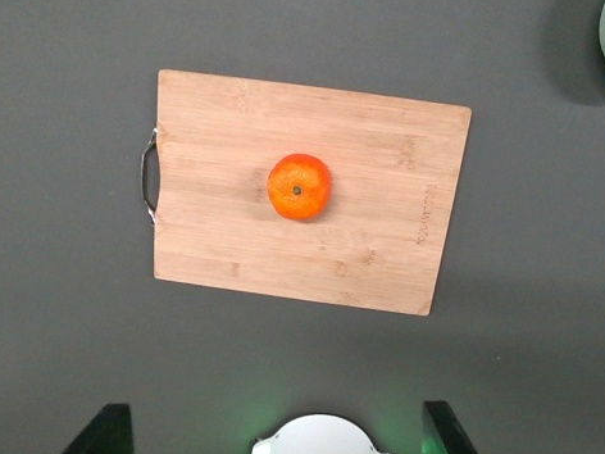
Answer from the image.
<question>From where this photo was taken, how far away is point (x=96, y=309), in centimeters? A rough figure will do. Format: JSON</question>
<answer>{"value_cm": 62}</answer>
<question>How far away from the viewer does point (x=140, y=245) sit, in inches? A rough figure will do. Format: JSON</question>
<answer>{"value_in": 23}</answer>
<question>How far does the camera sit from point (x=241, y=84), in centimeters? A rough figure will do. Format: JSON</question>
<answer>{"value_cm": 53}</answer>
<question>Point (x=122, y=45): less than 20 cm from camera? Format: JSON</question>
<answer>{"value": false}</answer>
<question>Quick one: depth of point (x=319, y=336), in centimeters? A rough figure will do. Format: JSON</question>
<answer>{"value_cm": 61}</answer>
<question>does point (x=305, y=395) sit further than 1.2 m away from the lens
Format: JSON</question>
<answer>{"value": false}</answer>
